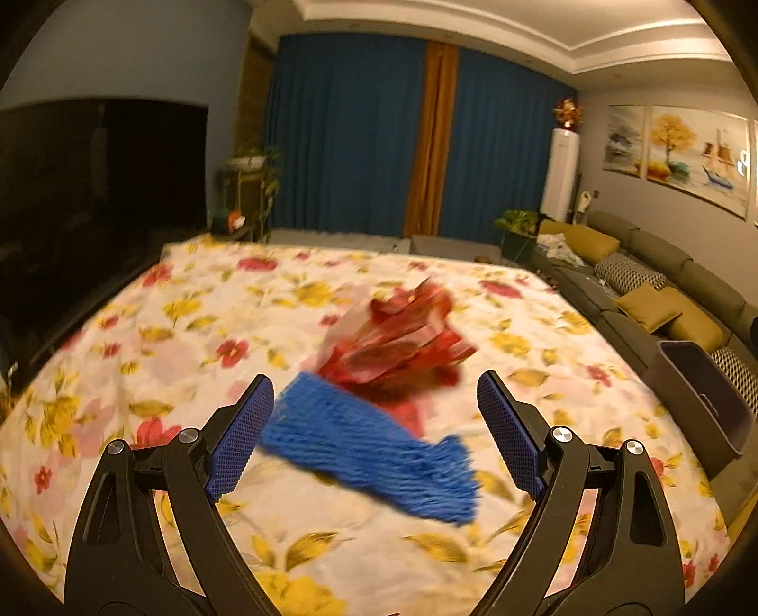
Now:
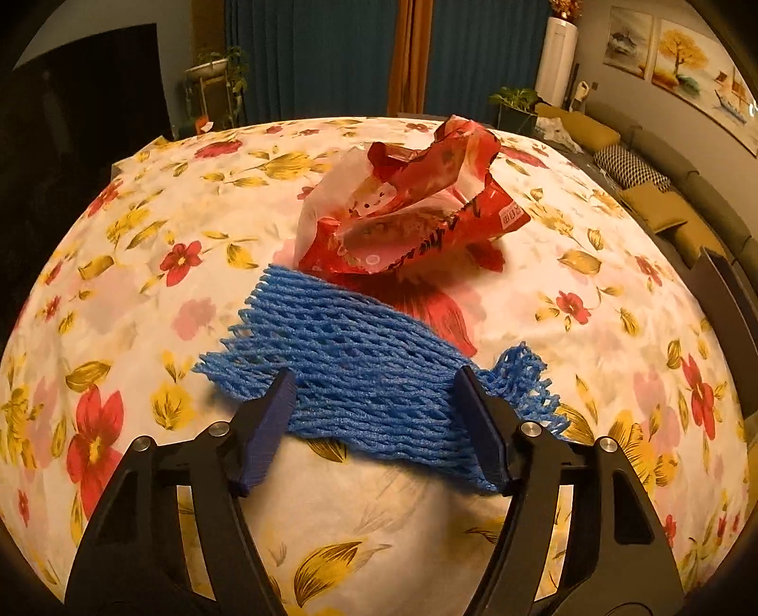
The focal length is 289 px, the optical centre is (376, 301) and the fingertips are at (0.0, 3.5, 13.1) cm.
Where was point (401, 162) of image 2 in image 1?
[388, 314]
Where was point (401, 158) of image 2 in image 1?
[389, 311]
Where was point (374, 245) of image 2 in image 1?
[368, 364]
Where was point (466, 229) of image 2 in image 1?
[427, 358]
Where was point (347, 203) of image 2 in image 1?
[353, 337]
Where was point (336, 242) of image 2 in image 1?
[343, 361]
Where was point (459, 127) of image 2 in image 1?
[428, 289]
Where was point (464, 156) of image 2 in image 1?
[430, 310]
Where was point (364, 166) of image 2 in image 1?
[365, 314]
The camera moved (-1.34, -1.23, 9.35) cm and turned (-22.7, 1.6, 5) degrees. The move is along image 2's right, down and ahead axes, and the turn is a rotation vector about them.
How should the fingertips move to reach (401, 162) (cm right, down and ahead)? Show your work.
Match in image 1: (388, 314)
Lens distortion: too large to triangulate
Depth by eye ≈ 14.5 cm
Right of the camera ≈ 1.4 cm
Down from the camera ≈ -7.6 cm
Offset = (right, down, depth) - fingertips = (1.4, -7.6, 14.5) - (0.0, 3.5, 13.1) = (1.4, -11.1, 1.4) cm
Between the fingers? no
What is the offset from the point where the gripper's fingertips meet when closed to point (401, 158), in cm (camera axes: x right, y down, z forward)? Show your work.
Match in image 1: (389, 311)
Lens distortion: too large to triangulate
Depth by eye ≈ 14.5 cm
Right of the camera ≈ 1.4 cm
Down from the camera ≈ -7.9 cm
Offset = (right, down, depth) - fingertips = (1.4, -7.9, 14.5) - (0.0, 3.5, 13.1) = (1.4, -11.4, 1.4) cm
Between the fingers? no
